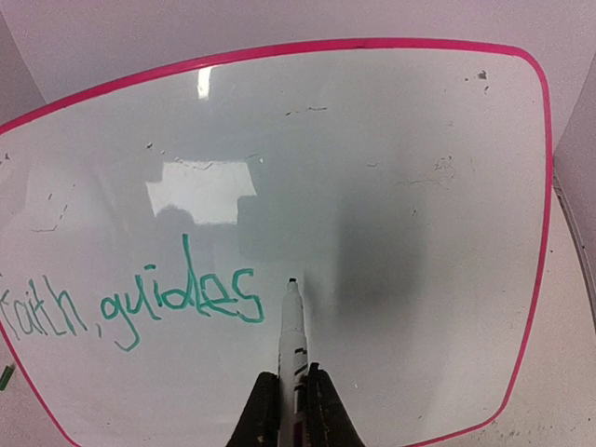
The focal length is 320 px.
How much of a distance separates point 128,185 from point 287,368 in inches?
4.88

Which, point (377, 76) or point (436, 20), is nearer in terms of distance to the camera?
point (377, 76)

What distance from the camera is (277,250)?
165 millimetres

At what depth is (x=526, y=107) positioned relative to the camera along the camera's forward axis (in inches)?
5.69

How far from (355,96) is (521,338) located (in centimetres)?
20.7

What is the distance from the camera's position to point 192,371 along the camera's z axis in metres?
0.186

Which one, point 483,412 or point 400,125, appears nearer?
point 400,125

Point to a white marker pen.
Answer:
[291, 325]

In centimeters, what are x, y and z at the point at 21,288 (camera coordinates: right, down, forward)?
(-19.3, 4.5, 17.2)

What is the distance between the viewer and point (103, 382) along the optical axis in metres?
0.191

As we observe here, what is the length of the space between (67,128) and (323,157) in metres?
0.144

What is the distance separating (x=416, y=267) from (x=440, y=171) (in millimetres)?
54

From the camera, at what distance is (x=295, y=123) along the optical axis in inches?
5.84

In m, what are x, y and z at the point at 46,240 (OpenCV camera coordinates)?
(-0.155, 0.010, 0.163)

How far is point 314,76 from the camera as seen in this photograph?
0.467ft

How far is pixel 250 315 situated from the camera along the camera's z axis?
17.4 cm

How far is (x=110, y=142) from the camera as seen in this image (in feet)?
0.488

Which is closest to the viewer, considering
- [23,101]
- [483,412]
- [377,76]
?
[377,76]
